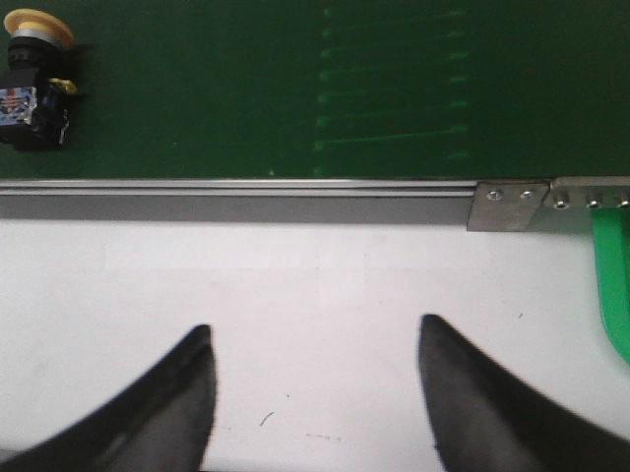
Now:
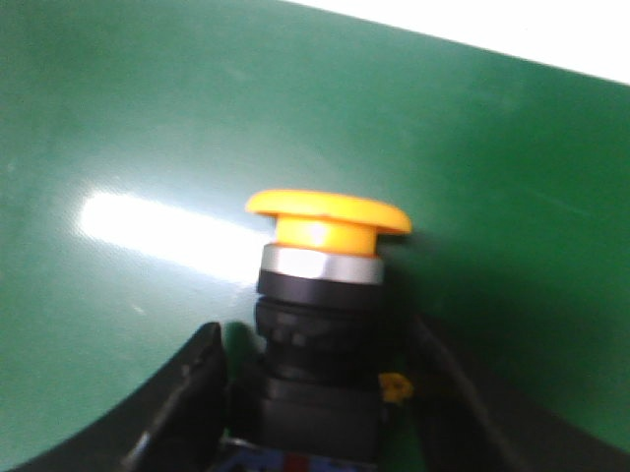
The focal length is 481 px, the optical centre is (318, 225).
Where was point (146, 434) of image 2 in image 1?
on the gripper
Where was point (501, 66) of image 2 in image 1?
out of view
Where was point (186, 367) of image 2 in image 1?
on the gripper
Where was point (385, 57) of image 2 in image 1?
out of view
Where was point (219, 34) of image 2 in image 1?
out of view
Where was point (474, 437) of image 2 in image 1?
on the gripper
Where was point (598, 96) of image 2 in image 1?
out of view
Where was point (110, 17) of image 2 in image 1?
out of view
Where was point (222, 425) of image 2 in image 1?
on the gripper
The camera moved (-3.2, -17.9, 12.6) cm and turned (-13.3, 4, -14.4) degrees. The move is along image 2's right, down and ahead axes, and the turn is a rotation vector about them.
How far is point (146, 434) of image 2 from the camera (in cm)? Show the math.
Match in image 1: it moves with the camera, so can't triangulate
Depth: about 7.1 cm
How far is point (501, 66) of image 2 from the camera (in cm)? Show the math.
Match in image 1: out of view, so can't triangulate
Depth: about 12.2 cm
